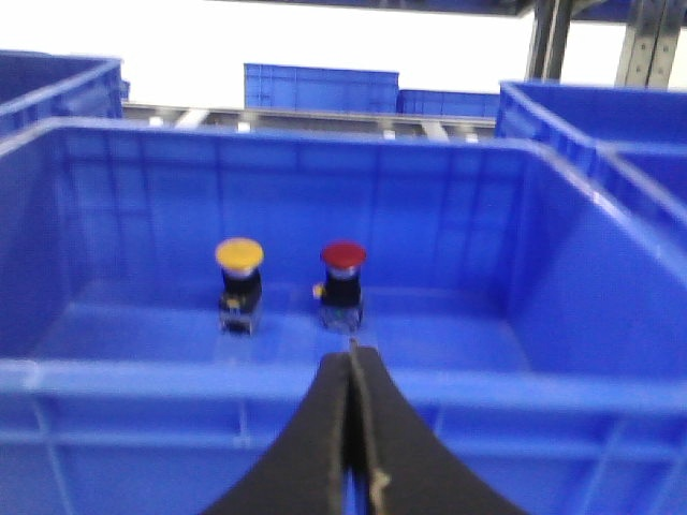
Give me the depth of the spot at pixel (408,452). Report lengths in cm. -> 7.5 cm, roughly.
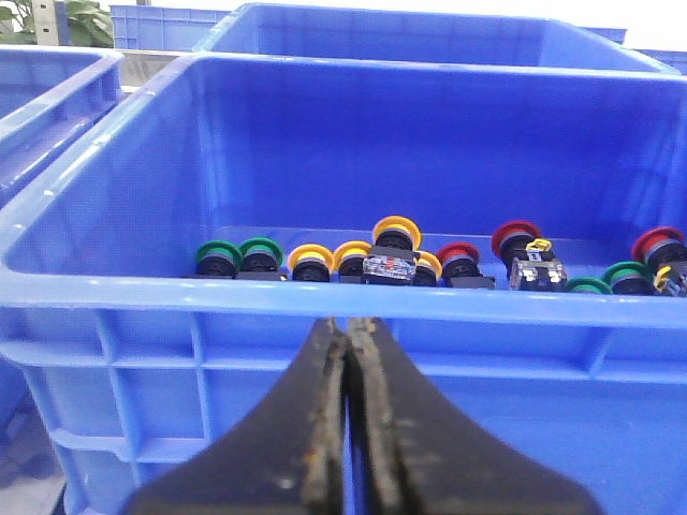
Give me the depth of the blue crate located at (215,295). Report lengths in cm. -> 16.1 cm, roughly.
